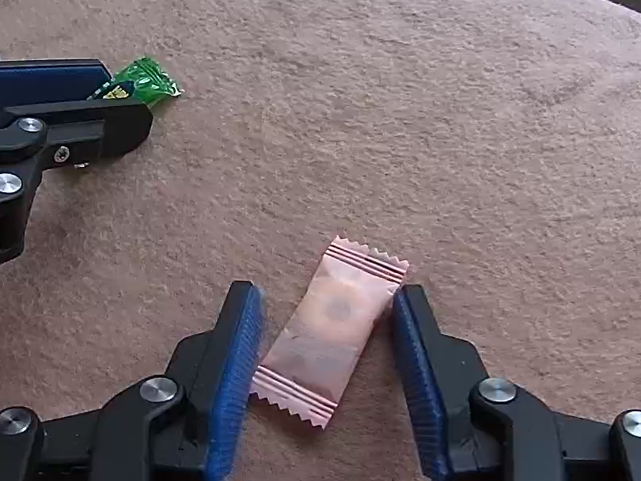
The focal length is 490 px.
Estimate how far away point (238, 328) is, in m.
0.097
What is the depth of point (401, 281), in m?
0.127
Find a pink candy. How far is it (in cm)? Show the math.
Position in the image: (330, 332)
Opposite edges: (294, 310), (364, 347)
Size in the image = √((364 - 294)² + (347 - 310)²) = 79 px
Real size ≈ 2.0 cm
Distance from the camera = focal length × real size / size in the image = 490 × 2.0 / 79 = 12.4 cm
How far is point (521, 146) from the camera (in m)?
0.151
